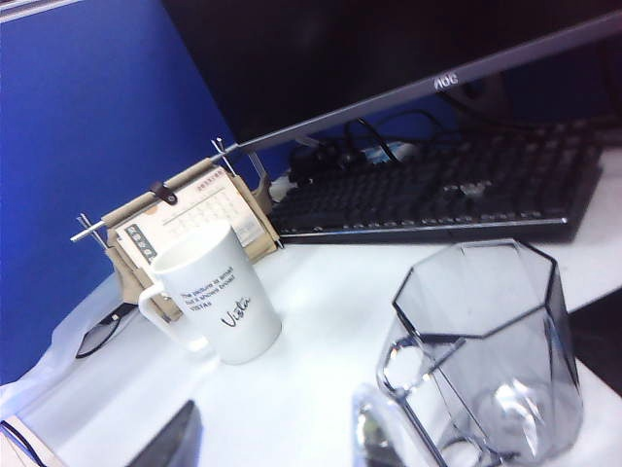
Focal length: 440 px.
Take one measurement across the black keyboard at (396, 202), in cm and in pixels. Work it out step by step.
Physical size ~ 40.3 cm
Edges: (272, 220), (598, 174)
Apparent size = sqrt((598 - 272)**2 + (220 - 174)**2) = 329 px
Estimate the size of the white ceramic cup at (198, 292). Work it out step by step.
Physical size ~ 13.0 cm
Edges: (173, 245), (236, 363)
Apparent size = sqrt((236 - 173)**2 + (363 - 245)**2) = 134 px
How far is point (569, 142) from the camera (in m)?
0.41
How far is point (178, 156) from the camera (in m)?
0.83
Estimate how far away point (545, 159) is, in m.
0.41
